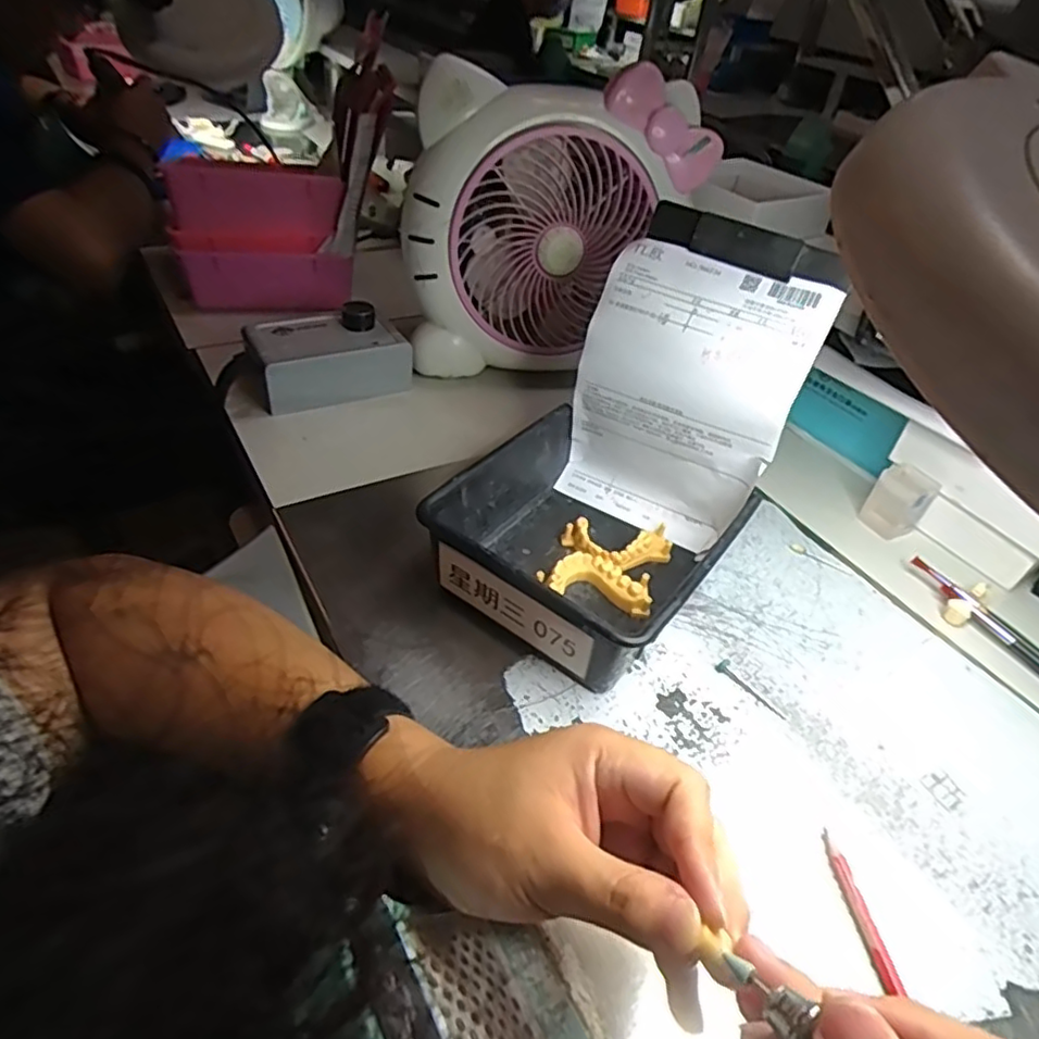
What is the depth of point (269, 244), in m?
0.64
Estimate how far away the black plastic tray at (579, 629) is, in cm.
44.8
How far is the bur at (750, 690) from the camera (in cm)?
41.4
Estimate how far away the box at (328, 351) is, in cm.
60.3
